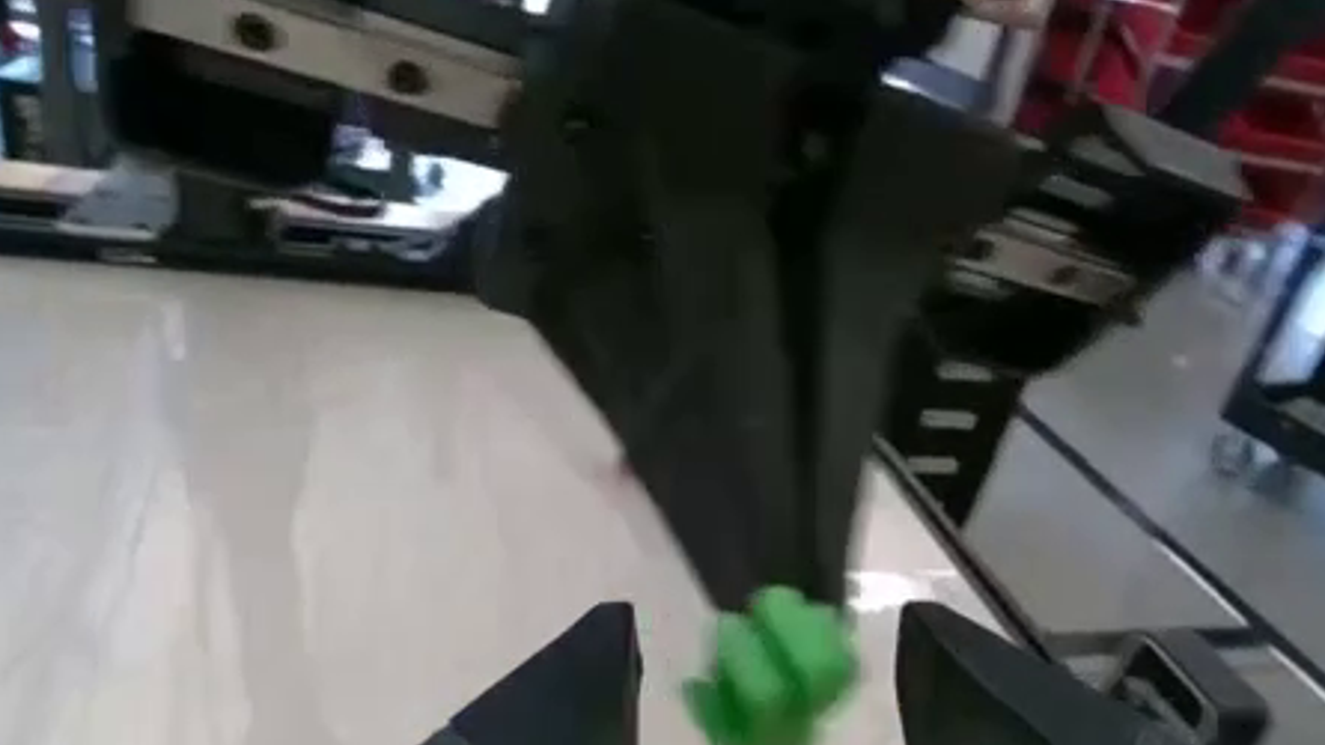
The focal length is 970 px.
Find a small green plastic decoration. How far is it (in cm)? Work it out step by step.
Location: (778, 680)
Edge pixels: (716, 652), (827, 710)
Apparent size = √((827 − 716)² + (710 − 652)²) = 125 px
Actual size ≈ 1.3 cm
Depth = focal length × actual size / apparent size = 970 × 1.3 / 125 = 10.1 cm
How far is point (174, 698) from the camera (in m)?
0.317
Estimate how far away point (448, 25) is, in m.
0.129
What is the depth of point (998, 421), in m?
0.966
